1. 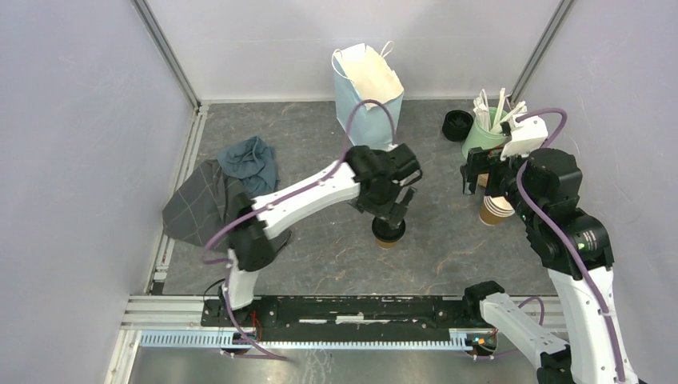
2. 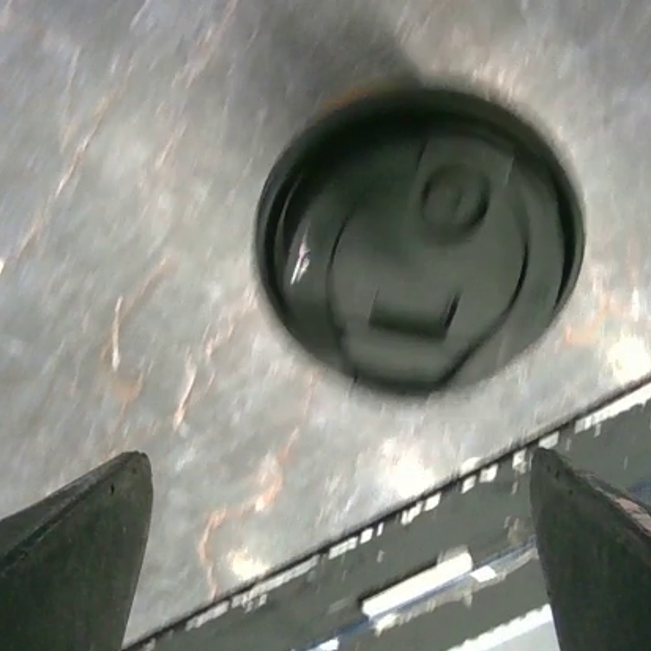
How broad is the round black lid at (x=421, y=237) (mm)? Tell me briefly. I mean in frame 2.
About 78 millimetres, judging by the image.
